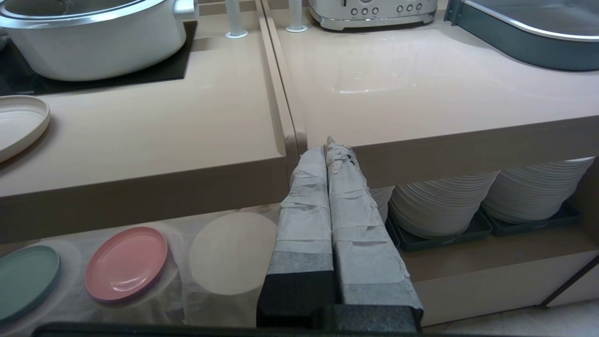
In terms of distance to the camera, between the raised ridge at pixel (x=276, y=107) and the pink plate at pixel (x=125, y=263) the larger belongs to the pink plate.
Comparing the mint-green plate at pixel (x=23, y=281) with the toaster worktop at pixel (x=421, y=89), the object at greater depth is the mint-green plate.
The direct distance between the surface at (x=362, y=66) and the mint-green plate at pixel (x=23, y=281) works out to 89.7 centimeters.
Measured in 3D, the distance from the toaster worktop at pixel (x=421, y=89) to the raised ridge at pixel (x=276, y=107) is 24.7 centimeters.
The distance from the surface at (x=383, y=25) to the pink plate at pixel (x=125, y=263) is 85.2 centimeters.
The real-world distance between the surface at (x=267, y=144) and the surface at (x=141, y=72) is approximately 36.1 centimeters.
